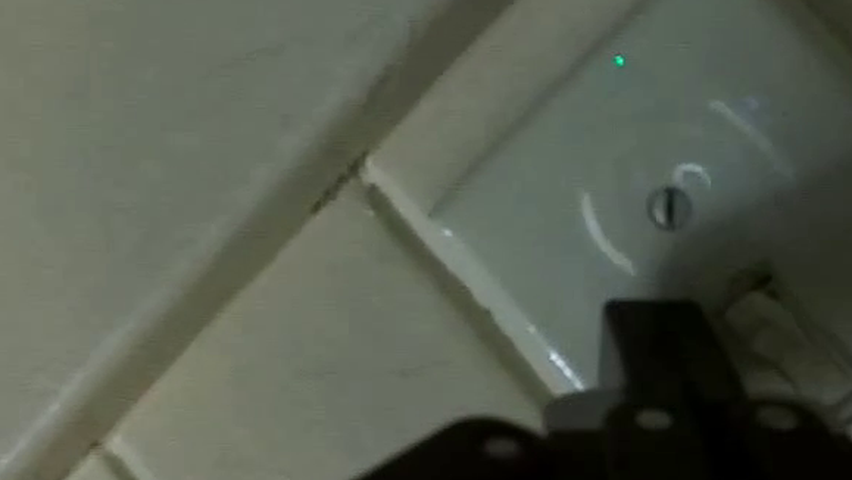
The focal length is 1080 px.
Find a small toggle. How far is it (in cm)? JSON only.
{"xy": [804, 357], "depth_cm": 16.3}
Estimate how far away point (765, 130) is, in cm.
16.3
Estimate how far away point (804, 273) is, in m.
0.163
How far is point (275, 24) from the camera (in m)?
0.178
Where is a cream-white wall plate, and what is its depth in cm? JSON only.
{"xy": [561, 150], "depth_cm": 17.6}
